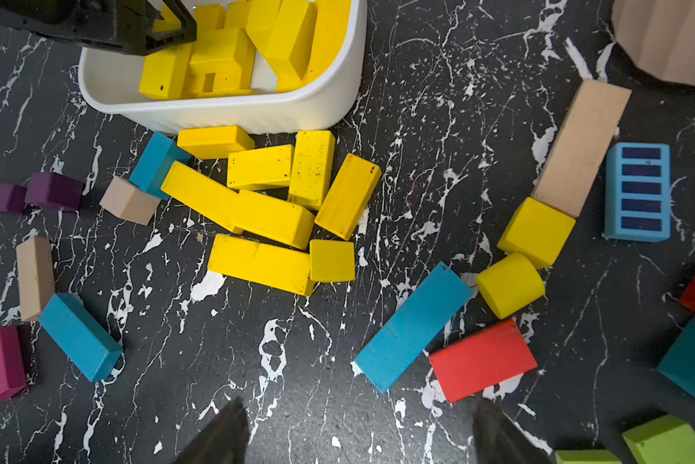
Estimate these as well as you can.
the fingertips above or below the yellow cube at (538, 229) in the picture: below
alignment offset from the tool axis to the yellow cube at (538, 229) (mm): right by 107 and up by 8
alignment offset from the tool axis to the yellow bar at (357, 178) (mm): left by 5 and up by 19
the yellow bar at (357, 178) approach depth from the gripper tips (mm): 173
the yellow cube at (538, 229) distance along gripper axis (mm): 110
